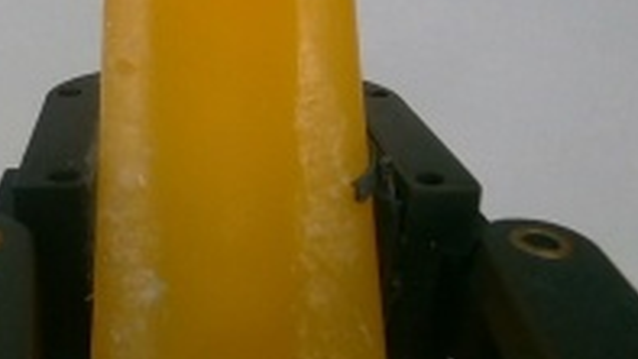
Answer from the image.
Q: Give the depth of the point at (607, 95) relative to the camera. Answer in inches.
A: 10.8
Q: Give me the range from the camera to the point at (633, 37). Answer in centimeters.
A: 28.2
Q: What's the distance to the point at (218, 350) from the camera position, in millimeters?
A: 77
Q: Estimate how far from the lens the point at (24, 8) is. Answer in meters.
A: 0.231
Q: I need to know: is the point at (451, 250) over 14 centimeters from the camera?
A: No.
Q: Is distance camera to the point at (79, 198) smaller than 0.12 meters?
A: Yes.
